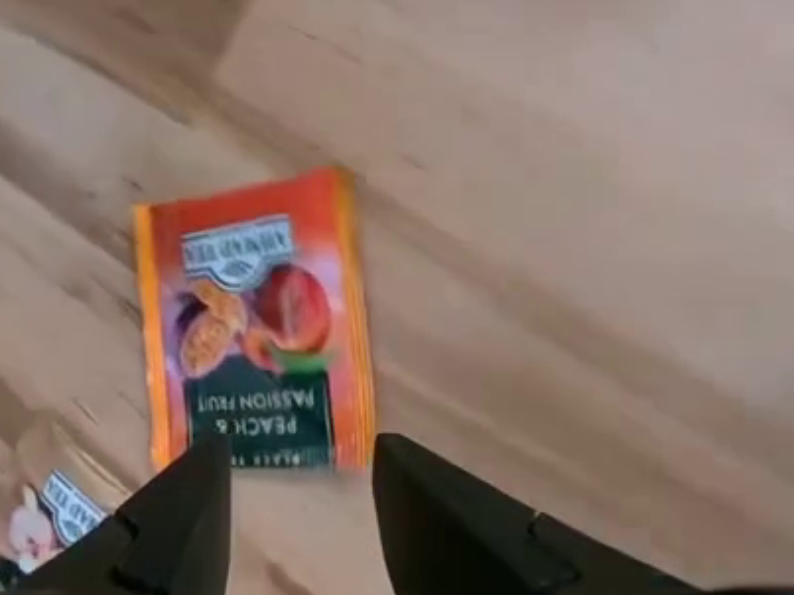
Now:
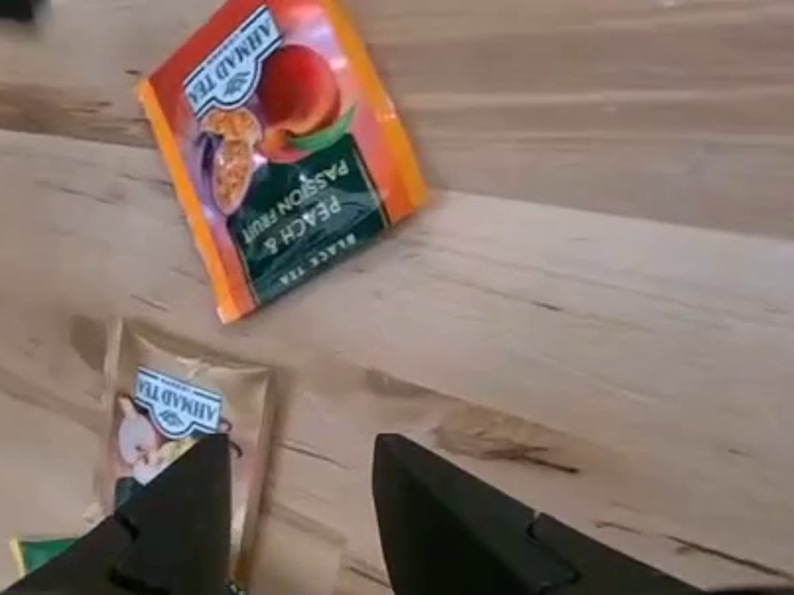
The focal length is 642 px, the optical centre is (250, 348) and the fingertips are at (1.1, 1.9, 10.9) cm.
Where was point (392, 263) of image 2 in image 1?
[325, 490]
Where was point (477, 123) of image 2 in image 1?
[432, 418]
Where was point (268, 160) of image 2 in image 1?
[244, 354]
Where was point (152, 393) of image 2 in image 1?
[61, 499]
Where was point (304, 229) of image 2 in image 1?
[257, 431]
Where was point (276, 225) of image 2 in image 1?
[232, 412]
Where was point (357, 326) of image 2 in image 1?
[277, 524]
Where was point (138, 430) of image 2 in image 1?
[36, 525]
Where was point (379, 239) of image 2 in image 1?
[320, 469]
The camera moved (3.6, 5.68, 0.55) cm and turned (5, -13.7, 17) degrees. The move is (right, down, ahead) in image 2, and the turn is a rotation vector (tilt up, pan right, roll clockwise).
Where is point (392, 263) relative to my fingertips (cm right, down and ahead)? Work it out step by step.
Match in image 1: (325, 490)
Lens distortion: small
Corrected for the turn = (325, 490) rotated by (-5, 13.7, -17) degrees = (542, 506)
Parallax in y = 506 - 263 = 243 px
Pixels from centre = 506 - 348 = 158 px
Depth = (focal length * move down - pixels from centre * move ahead) / parallax = (642 * 5.68 - 158 * 0.55) / 243 = (3646.56 - 86.9) / 243 = 3559.66 / 243 = 14.6 cm
Right of the camera = (x - centre x) * depth / focal length = (392 - 250) * 14.6 / 642 = 3.2 cm
Down from the camera = (y - centre y) * depth / focal length = (263 - 348) * 14.6 / 642 = -1.9 cm
From the fingertips = (right, down, depth) - fingertips = (3.2, -1.9, 14.6) - (1.1, 1.9, 10.9) = (2.1, -3.8, 3.7) cm
Is that point where the fingertips would close? no
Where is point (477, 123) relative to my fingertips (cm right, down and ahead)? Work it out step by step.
Match in image 1: (432, 418)
Lens distortion: small
Corrected for the turn = (432, 418) rotated by (-5, 13.7, -17) degrees = (638, 398)
Parallax in y = 398 - 123 = 275 px
Pixels from centre = 398 - 348 = 50 px
Depth = (focal length * move down - pixels from centre * move ahead) / parallax = (642 * 5.68 - 50 * 0.55) / 275 = (3646.56 - 27.5) / 275 = 3619.06 / 275 = 13.2 cm
Right of the camera = (x - centre x) * depth / focal length = (477 - 250) * 13.2 / 642 = 4.7 cm
Down from the camera = (y - centre y) * depth / focal length = (123 - 348) * 13.2 / 642 = -4.6 cm
From the fingertips = (right, down, depth) - fingertips = (4.7, -4.6, 13.2) - (1.1, 1.9, 10.9) = (3.6, -6.5, 2.3) cm
Is that point where the fingertips would close? no
